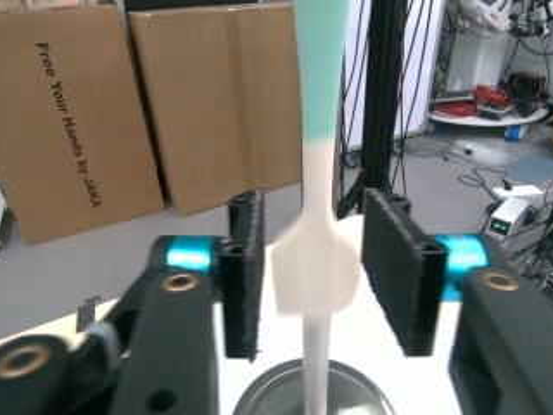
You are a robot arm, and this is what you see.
Measured from the camera, the farther of pixel x=7, y=227 and pixel x=464, y=248 is pixel x=7, y=227.
Pixel x=76, y=204 lies at roughly 1.70 metres from the camera.
The distance from the camera to pixel x=275, y=175 is 2.00 metres.
The segment joining pixel x=486, y=19 and pixel x=7, y=227 has a length of 2.90 metres.
The real-world distance between pixel x=216, y=71 and pixel x=464, y=248 is approximately 1.66 metres.
The camera sees pixel x=486, y=19 at a depth of 2.25 metres.
The image puts pixel x=209, y=125 at a depth of 1.70 metres.
